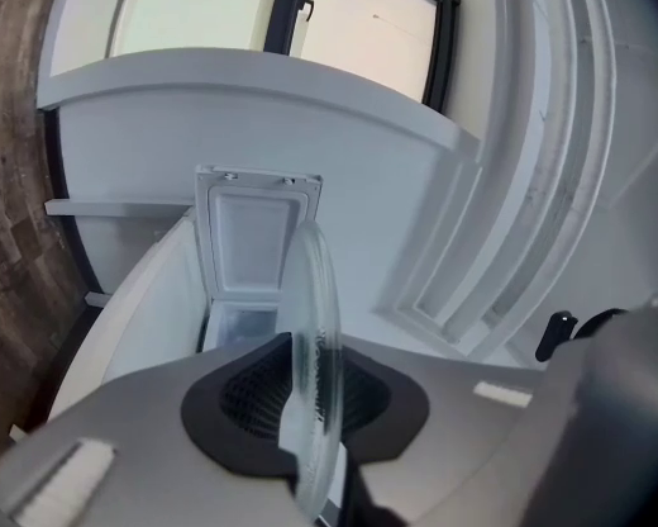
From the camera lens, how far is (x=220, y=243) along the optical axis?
368 millimetres

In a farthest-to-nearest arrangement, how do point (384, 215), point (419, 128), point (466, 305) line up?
point (466, 305) → point (384, 215) → point (419, 128)

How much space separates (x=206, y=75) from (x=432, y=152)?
82.9 centimetres

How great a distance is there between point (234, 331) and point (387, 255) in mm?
740

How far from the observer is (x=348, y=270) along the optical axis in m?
0.898

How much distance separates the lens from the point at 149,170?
387 millimetres

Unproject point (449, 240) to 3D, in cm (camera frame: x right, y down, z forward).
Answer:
(70.6, -12.2, 103.5)

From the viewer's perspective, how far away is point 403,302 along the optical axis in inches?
48.76

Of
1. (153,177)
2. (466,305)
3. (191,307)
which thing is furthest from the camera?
(466,305)

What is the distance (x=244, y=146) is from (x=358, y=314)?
3.319 feet

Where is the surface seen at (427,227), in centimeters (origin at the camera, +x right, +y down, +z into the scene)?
(49.4, -17.1, 90.9)

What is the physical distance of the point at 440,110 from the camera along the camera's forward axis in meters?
0.796

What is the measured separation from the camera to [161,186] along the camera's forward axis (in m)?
0.429

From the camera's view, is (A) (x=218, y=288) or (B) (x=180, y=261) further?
(A) (x=218, y=288)

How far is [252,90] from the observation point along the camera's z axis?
364mm

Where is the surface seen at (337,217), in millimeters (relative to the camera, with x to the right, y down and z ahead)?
(33, -175, 710)

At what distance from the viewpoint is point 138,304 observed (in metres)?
0.158

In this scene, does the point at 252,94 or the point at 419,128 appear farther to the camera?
the point at 419,128

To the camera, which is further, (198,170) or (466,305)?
(466,305)

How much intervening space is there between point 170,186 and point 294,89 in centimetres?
47.5

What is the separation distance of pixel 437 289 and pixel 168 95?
63.88 inches

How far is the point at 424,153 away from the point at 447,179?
0.204 m

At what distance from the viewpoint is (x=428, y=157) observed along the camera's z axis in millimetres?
678
